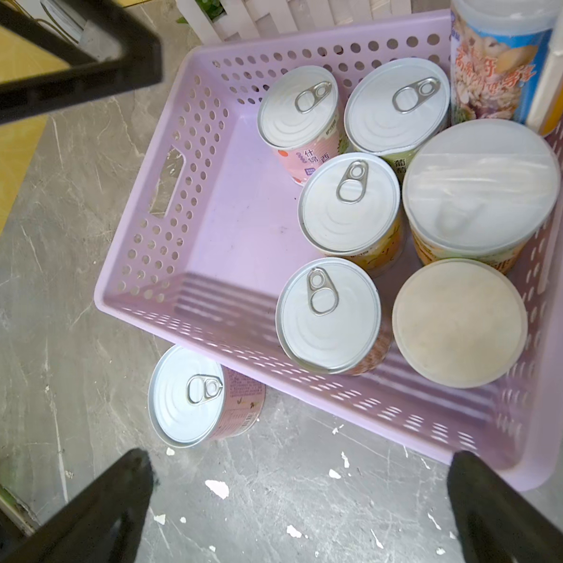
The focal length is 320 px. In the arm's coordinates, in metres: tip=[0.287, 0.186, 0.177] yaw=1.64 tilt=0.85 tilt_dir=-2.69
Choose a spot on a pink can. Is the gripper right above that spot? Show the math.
Pink can: at (301, 126)
Going straight down, the gripper lands at: (360, 435)
Offset right in the picture ≈ -0.042 m
Offset up in the picture ≈ 0.222 m
Picture right, in the arm's axes = (cos(yaw), sin(yaw)) = (cos(1.64), sin(1.64)) = (-0.069, 0.998)
Picture up, in the arm's axes = (-sin(yaw), cos(yaw)) = (-0.998, -0.069)
Move = offset right × picture right + offset up × picture up = -0.042 × (-0.069, 0.998) + 0.222 × (-0.998, -0.069) = (-0.219, -0.057) m
Goal = tip + move = (0.287, 0.186) + (-0.219, -0.057) = (0.068, 0.129) m
Length of the move = √((-0.219)² + (-0.057)²) = 0.226 m
Lined up (within 0.02 m)? 0.226 ≥ 0.02, so no
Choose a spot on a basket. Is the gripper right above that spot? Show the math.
Basket: at (210, 246)
Going straight down, the gripper lands at: (360, 435)
Offset right in the picture ≈ -0.177 m
Offset up in the picture ≈ 0.167 m
Picture right, in the arm's axes = (cos(yaw), sin(yaw)) = (cos(1.64), sin(1.64)) = (-0.069, 0.998)
Picture up, in the arm's axes = (-sin(yaw), cos(yaw)) = (-0.998, -0.069)
Move = offset right × picture right + offset up × picture up = -0.177 × (-0.069, 0.998) + 0.167 × (-0.998, -0.069) = (-0.154, -0.188) m
Goal = tip + move = (0.287, 0.186) + (-0.154, -0.188) = (0.133, -0.002) m
Length of the move = √((-0.154)² + (-0.188)²) = 0.243 m
Lined up (within 0.02 m)? 0.243 ≥ 0.02, so no
